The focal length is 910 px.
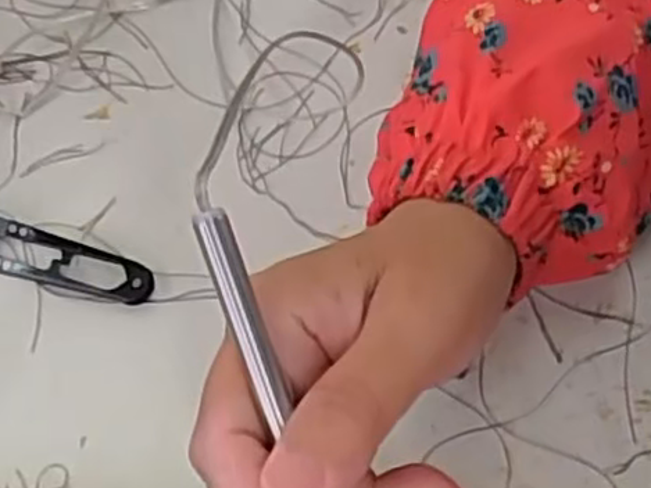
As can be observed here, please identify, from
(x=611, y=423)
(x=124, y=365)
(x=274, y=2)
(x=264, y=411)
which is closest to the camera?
(x=264, y=411)

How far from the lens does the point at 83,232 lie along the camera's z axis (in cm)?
39.2

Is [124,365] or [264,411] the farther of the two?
[124,365]

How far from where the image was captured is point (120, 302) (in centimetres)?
38.0

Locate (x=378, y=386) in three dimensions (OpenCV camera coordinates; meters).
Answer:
(0.013, 0.035, 0.224)

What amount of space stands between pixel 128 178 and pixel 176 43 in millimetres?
71

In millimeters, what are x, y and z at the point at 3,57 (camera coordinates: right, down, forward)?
(-150, -87, 432)

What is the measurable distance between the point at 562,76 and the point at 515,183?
4.0cm

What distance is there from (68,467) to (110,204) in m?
0.110

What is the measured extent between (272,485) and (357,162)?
202mm

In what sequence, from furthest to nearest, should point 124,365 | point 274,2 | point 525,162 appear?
point 274,2 > point 124,365 > point 525,162

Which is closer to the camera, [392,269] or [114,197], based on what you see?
[392,269]

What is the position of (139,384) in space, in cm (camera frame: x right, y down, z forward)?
(-7.4, 5.6, 37.1)

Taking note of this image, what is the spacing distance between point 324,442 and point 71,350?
191 millimetres

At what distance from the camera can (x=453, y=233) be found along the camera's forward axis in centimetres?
26.9

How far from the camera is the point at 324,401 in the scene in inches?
8.76

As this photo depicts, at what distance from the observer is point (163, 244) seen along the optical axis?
387 millimetres

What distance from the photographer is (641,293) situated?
1.148ft

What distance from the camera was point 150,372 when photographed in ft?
1.220

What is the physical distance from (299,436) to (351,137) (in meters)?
0.202

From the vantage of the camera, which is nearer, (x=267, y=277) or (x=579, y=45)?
(x=267, y=277)

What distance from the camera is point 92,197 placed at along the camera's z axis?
0.399m

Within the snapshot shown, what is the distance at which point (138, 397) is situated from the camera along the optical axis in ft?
1.210
